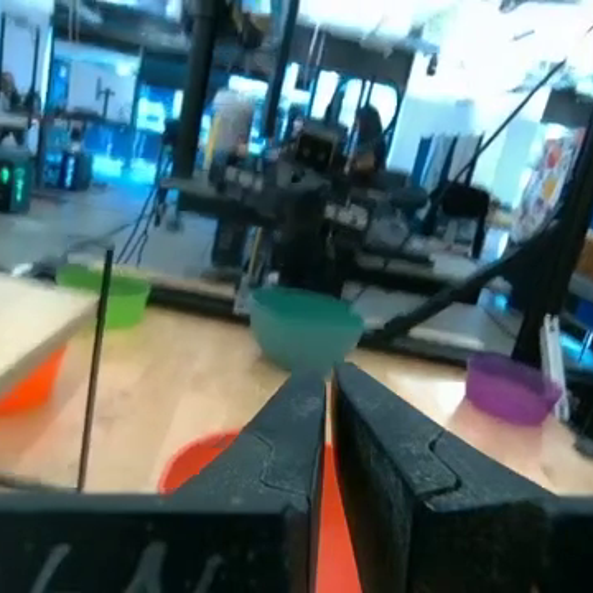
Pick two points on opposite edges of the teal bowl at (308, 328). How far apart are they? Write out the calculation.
Real size: about 12.9 cm
Opposite edges: (250, 321), (355, 342)
Size in the image = sqrt((355 - 250)^2 + (342 - 321)^2) = 107 px
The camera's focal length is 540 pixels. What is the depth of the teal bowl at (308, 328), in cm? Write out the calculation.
Depth = focal length * real size / size in the image = 540 * 12.9 / 107 = 65.1 cm
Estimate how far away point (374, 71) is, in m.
4.115
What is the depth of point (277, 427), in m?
0.076
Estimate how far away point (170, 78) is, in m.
4.259
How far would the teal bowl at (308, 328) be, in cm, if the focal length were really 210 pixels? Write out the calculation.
Depth = focal length * real size / size in the image = 210 * 12.9 / 107 = 25.3 cm
